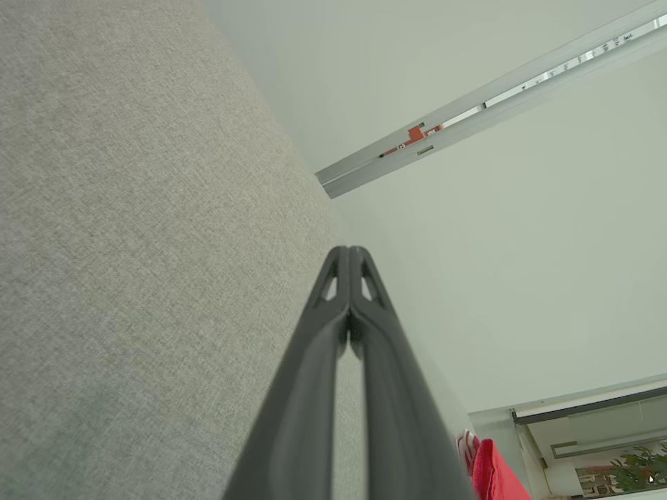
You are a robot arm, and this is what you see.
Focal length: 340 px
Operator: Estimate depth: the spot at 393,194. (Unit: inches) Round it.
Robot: It's 31 inches away.
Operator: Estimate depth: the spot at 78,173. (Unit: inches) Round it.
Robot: It's 7 inches away.
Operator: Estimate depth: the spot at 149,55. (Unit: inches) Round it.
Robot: It's 9 inches away.
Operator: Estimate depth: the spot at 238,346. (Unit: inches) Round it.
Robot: It's 8 inches away.
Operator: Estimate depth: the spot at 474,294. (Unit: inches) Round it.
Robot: It's 36 inches away.
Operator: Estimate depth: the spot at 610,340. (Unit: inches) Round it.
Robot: It's 37 inches away.
